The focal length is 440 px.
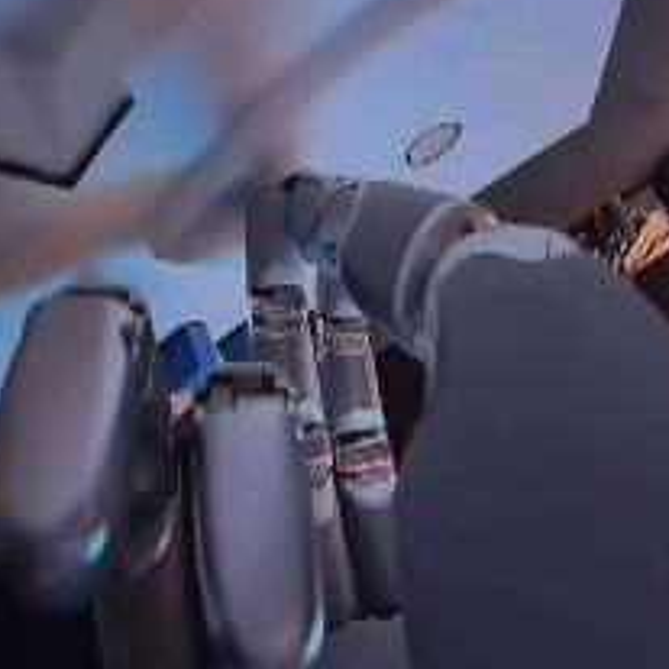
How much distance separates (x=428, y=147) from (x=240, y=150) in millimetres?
76

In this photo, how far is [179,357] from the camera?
177 millimetres

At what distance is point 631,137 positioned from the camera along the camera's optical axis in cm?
29.3

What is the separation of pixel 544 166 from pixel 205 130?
0.770 feet

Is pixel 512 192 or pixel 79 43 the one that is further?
pixel 512 192

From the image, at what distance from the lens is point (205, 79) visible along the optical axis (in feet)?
0.275

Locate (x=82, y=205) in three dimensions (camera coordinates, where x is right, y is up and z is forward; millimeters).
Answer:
(-61, 25, 96)

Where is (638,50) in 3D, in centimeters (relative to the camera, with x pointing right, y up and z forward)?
(14.0, 11.4, 15.8)

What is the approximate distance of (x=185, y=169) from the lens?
106 mm

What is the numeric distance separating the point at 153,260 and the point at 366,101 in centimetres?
7.5

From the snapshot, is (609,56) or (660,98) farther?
(660,98)

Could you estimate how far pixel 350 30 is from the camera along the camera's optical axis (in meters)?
0.090

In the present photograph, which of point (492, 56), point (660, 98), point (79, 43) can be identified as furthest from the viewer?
point (660, 98)

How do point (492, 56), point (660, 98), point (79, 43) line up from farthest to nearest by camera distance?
1. point (660, 98)
2. point (492, 56)
3. point (79, 43)

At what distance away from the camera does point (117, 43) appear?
5.4 centimetres

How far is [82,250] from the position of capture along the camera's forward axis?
11.0 cm

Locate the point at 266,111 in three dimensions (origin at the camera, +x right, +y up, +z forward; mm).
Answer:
(-17, 43, 101)

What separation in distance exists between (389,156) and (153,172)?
0.079m

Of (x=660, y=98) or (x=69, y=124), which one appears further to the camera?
(x=660, y=98)

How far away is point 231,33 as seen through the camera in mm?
77

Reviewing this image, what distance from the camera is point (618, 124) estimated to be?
250 millimetres

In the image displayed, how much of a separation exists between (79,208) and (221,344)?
4.85 inches

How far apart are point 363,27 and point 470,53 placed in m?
0.046
